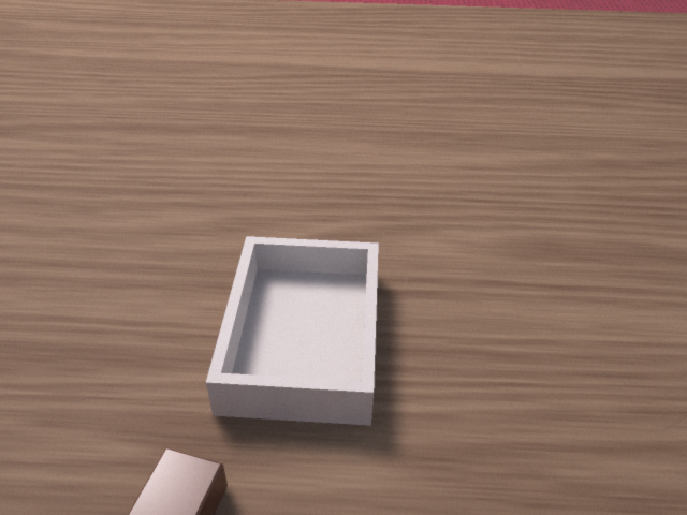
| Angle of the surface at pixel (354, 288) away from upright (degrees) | 90 |
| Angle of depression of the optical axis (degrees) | 42 |
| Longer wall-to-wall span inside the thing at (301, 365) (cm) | 7 |
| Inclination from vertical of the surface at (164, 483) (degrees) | 90 |
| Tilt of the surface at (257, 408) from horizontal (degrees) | 90 |
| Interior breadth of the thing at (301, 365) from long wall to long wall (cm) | 5 |
